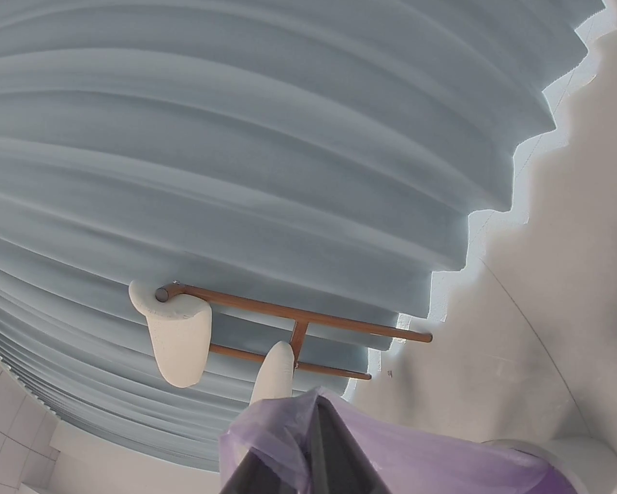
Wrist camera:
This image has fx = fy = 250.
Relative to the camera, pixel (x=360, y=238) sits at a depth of 23 inches.
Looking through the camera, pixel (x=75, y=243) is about 24 inches away.
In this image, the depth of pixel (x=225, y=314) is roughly 27 inches.
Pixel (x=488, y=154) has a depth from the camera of 19 inches.
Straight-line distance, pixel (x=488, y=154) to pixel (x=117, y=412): 95 inches.
